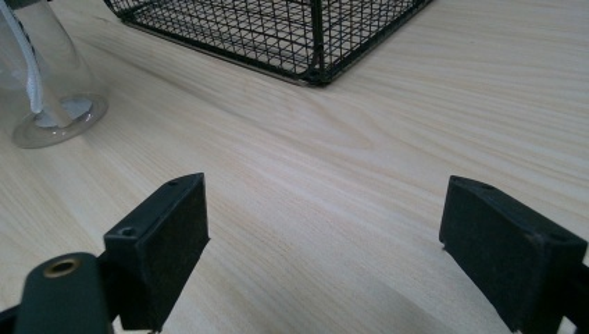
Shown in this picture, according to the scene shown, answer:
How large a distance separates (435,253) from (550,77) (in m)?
0.164

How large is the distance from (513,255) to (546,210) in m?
0.091

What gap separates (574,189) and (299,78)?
0.562 ft

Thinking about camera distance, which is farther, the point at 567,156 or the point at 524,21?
the point at 524,21

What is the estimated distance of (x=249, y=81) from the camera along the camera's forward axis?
24.2 centimetres

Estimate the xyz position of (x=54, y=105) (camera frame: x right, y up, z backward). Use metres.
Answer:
(-0.172, 0.044, -0.216)

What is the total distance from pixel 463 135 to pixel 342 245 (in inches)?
3.91

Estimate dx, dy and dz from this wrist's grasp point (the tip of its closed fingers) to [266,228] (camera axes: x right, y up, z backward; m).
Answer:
(-0.022, -0.023, -0.033)

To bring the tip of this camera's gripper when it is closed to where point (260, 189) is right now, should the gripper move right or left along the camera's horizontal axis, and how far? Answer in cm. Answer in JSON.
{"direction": "left", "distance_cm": 2.7}

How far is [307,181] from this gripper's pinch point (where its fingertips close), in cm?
5.0

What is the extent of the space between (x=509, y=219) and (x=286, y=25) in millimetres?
281

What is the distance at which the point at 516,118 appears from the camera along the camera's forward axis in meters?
0.176

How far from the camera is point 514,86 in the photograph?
19.7 centimetres

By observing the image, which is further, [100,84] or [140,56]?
[140,56]

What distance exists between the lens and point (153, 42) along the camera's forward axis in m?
0.324

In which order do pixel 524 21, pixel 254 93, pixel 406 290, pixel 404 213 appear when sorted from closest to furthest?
pixel 406 290 → pixel 404 213 → pixel 254 93 → pixel 524 21

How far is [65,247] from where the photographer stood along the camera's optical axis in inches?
5.99

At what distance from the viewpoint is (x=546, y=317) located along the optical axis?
0.210ft

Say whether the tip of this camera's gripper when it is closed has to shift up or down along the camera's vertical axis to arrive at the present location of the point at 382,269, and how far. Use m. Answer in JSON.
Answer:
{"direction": "down", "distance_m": 0.036}

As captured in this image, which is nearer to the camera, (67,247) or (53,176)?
(67,247)

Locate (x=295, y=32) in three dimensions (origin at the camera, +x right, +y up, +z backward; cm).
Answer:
(0.1, 12.8, -28.9)

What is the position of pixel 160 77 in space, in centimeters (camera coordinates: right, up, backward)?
(-11.8, 7.9, -26.6)

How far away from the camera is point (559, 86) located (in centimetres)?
19.1

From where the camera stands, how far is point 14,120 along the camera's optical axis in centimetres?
24.8

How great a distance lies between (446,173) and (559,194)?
0.048 metres

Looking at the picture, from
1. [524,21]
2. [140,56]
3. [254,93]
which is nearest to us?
[254,93]

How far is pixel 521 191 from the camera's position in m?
0.142
